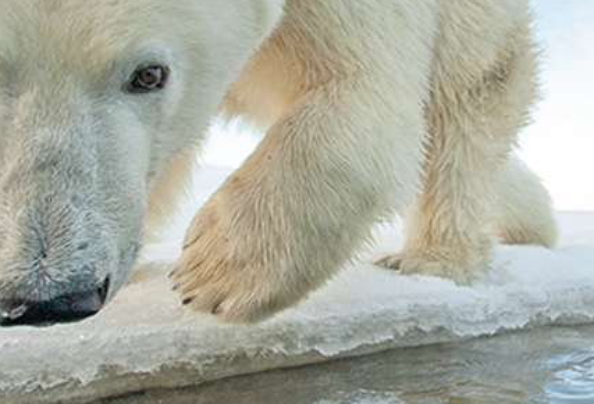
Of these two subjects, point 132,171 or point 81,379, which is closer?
point 132,171

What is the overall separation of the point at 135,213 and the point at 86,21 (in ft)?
1.37

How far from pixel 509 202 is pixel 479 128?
51.8 inches

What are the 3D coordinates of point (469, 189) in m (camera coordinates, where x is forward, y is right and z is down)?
(3.14, 0.75, -0.05)

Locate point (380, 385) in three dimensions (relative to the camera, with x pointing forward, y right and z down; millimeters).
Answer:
(1985, 226, 478)

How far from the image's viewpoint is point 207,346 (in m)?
2.20

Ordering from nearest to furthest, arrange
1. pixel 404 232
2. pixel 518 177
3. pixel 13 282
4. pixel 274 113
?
pixel 13 282, pixel 274 113, pixel 404 232, pixel 518 177

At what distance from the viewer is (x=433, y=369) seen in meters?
2.13

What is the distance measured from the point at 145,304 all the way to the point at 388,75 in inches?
39.5

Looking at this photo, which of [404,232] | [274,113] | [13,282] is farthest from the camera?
[404,232]

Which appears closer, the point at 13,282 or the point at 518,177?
the point at 13,282

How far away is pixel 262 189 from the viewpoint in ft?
7.11

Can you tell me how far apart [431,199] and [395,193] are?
86 centimetres

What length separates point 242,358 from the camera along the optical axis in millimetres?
2239

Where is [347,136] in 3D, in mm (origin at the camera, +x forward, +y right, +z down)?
(2179, 151, -193)

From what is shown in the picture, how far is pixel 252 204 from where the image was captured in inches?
85.4

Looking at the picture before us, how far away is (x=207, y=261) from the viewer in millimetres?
2251

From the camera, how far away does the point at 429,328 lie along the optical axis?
8.23ft

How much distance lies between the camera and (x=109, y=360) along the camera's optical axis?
210 centimetres

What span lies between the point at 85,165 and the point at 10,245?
0.66 feet

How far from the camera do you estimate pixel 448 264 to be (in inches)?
120

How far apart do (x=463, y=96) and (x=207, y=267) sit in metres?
1.38

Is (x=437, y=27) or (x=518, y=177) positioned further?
(x=518, y=177)
